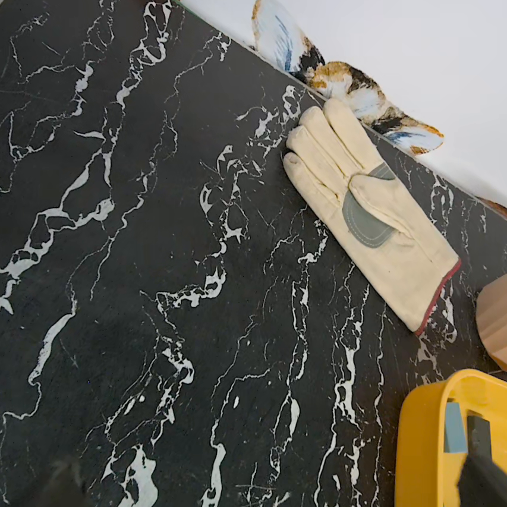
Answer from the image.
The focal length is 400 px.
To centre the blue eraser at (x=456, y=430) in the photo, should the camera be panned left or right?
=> right
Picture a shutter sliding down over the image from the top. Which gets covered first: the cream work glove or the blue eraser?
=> the cream work glove
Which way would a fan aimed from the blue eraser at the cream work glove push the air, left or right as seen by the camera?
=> left
